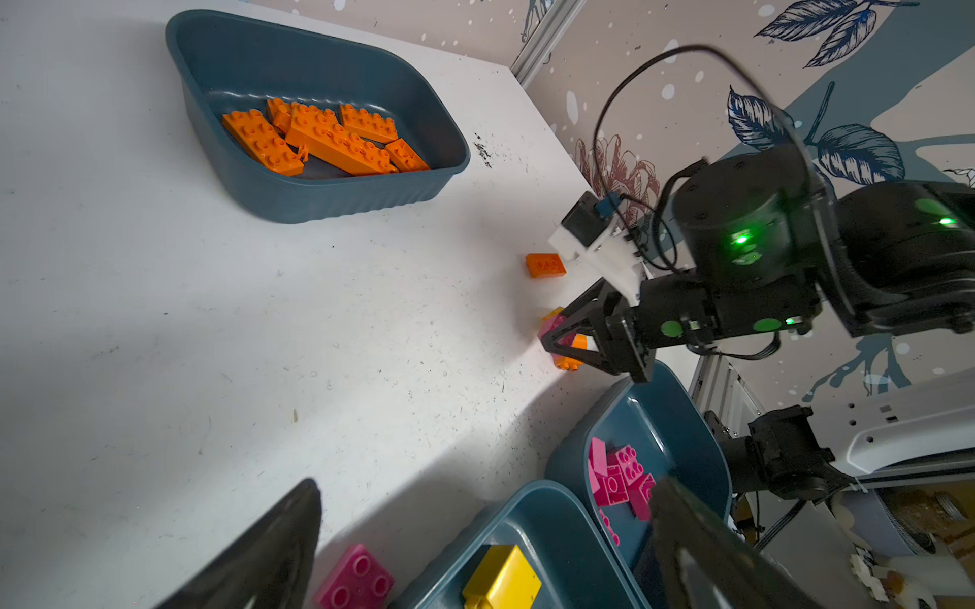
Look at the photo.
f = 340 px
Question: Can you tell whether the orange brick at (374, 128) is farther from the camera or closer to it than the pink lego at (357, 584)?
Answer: Farther.

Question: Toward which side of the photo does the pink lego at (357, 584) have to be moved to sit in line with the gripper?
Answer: Right.

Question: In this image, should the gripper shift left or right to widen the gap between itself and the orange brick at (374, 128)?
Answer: Right.

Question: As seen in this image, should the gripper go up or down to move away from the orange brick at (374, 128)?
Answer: Down.

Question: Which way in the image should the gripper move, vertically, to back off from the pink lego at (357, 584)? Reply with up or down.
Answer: Up.

